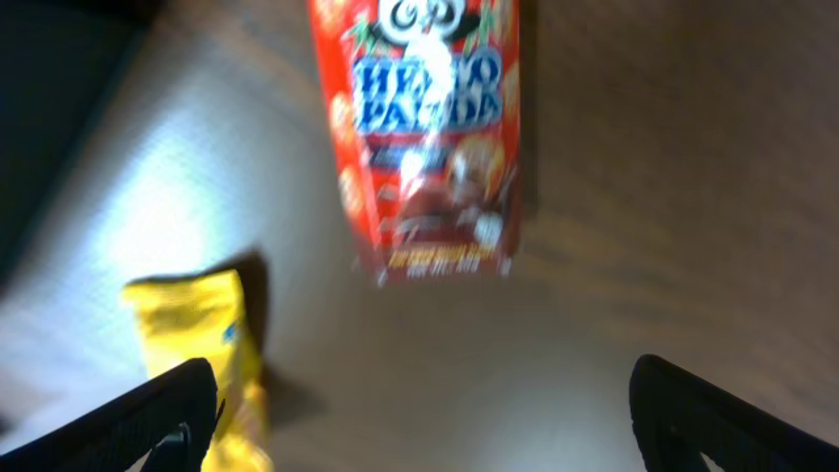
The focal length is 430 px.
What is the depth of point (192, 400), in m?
0.089
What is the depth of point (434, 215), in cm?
17.6
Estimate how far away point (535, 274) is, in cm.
23.6
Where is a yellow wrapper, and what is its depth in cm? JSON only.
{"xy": [190, 310], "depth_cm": 21.0}
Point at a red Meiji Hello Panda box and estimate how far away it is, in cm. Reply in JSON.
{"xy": [417, 57], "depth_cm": 15.3}
